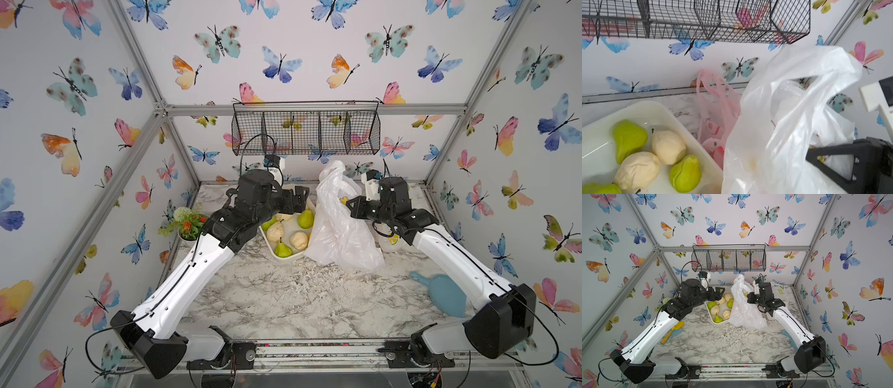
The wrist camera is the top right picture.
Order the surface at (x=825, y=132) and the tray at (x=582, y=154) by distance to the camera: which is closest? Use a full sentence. Of the surface at (x=825, y=132) and the tray at (x=582, y=154), the lower depth value goes to the surface at (x=825, y=132).
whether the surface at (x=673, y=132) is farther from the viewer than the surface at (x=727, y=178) yes
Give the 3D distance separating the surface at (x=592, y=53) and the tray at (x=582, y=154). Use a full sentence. distance from the surface at (x=592, y=53) to the tray at (x=582, y=154) is roughly 22.0cm
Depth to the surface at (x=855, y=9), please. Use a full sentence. In this image, the depth of the surface at (x=855, y=9) is roughly 67.0cm.
